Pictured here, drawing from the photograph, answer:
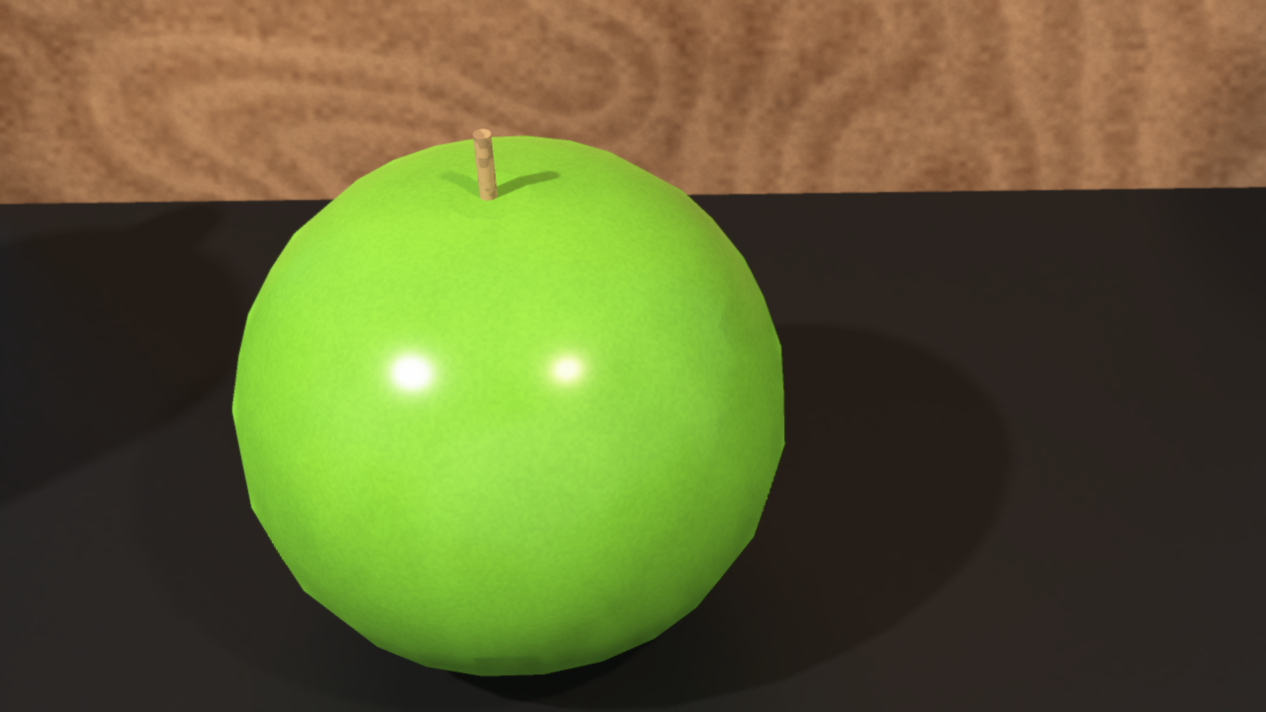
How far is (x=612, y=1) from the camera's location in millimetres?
443

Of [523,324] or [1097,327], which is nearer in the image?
[523,324]

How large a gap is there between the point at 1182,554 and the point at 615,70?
14.2 cm

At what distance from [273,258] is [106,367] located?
41mm

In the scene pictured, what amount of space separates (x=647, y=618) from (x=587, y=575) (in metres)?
0.017

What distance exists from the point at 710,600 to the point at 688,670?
0.61 inches

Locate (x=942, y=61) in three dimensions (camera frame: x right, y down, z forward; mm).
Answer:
(57, -54, 447)

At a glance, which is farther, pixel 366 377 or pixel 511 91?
pixel 511 91

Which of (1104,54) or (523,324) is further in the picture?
(1104,54)

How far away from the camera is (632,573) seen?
13.09 inches

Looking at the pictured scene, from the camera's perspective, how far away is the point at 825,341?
43.0cm

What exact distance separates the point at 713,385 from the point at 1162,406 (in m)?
0.111

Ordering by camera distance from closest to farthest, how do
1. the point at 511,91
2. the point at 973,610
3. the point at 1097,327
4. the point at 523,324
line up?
the point at 523,324
the point at 973,610
the point at 1097,327
the point at 511,91

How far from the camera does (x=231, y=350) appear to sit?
0.437m

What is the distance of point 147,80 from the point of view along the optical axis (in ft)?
1.506

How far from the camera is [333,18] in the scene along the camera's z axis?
0.448m

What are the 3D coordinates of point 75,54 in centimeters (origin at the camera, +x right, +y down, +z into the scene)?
(-10.5, -5.7, 45.6)

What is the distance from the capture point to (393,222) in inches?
13.25

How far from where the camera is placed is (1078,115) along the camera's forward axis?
1.485ft

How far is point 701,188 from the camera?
467mm

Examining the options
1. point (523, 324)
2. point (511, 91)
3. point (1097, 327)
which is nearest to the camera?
point (523, 324)

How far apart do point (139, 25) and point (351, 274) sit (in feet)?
0.458

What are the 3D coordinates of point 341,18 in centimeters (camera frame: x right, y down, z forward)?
(-5.4, -6.3, 44.8)
